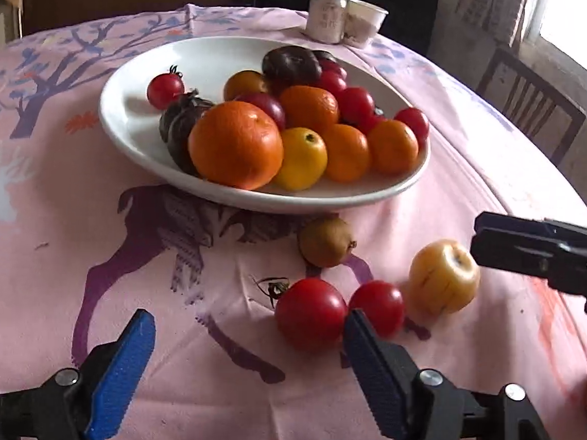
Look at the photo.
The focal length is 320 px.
Q1. Does the brown kiwi sit sideways between the yellow apple-like fruit at <444, 277> and the image's right edge?
A1. No

Q2. Putting the brown kiwi into the spot the yellow apple-like fruit at <444, 277> currently occupies means moving it which way in the image, right or left?
A2. Right

Q3. If the camera focused exactly on the brown kiwi, would the paper cup be blurred because it lies in front of the focus or behind the focus?
A3. Behind the focus

Q4. Sorting the paper cup and the yellow apple-like fruit at <444, 277> by pixel row counted from the top, largest first, which ends up first in the list: the yellow apple-like fruit at <444, 277> or the paper cup?
A4. The yellow apple-like fruit

Q5. Were the two exactly the same model, which would appear tinier in this gripper's view, the paper cup or the yellow apple-like fruit at <444, 277>?
A5. The paper cup

